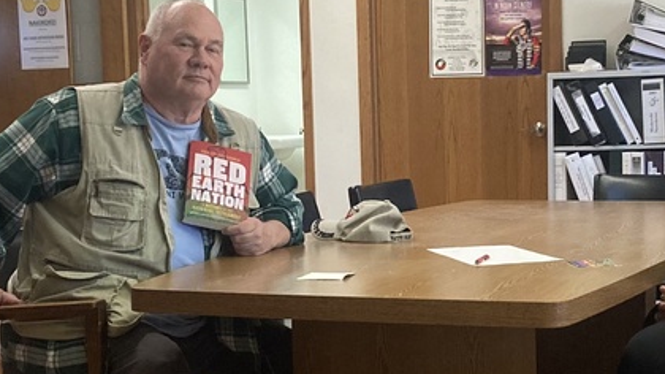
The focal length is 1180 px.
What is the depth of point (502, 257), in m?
2.553
